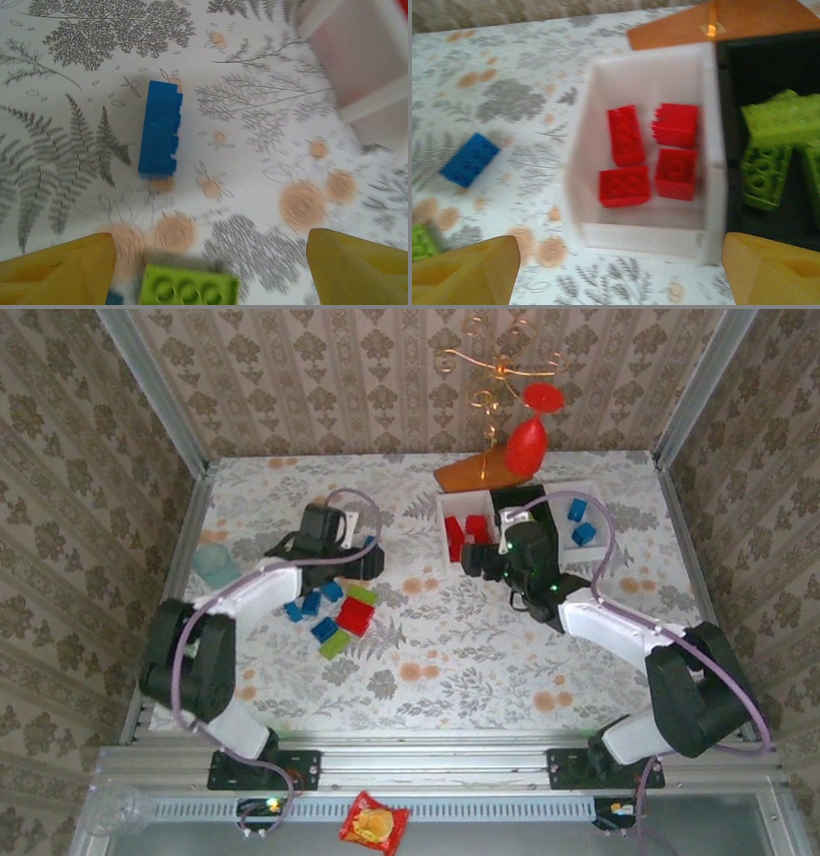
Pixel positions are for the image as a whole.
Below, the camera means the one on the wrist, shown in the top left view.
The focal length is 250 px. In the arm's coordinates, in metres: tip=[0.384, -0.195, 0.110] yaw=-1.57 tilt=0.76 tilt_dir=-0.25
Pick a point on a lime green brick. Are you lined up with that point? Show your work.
Lime green brick: pixel (188, 287)
Spot straight below the gripper: (182, 234)
Offset right in the image ≈ 0.003 m
Offset up in the image ≈ -0.033 m
Image right, in the arm's axes = (cos(yaw), sin(yaw)) = (cos(-1.57), sin(-1.57)) = (0.001, -1.000)
Image up, in the arm's axes = (-sin(yaw), cos(yaw)) = (1.000, 0.001)
Move = offset right × image right + offset up × image up = 0.003 × (0.001, -1.000) + (-0.033) × (1.000, 0.001) = (-0.033, -0.003) m
New position = tip + move = (0.384, -0.195) + (-0.033, -0.003) = (0.351, -0.198) m
Distance to move = √((-0.033)² + (-0.003)²) = 0.033 m
Lined up (within 0.02 m)? 0.033 ≥ 0.02, so no
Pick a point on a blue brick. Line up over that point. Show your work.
Blue brick: pixel (161, 129)
Spot straight below the gripper: (182, 234)
Offset right in the image ≈ -0.018 m
Offset up in the image ≈ 0.067 m
Image right, in the arm's axes = (cos(yaw), sin(yaw)) = (cos(-1.57), sin(-1.57)) = (0.001, -1.000)
Image up, in the arm's axes = (-sin(yaw), cos(yaw)) = (1.000, 0.001)
Move = offset right × image right + offset up × image up = -0.018 × (0.001, -1.000) + 0.067 × (1.000, 0.001) = (0.067, 0.018) m
New position = tip + move = (0.384, -0.195) + (0.067, 0.018) = (0.451, -0.177) m
Distance to move = √(0.067² + 0.018²) = 0.069 m
Already lined up (within 0.02 m)? 0.069 ≥ 0.02, so no
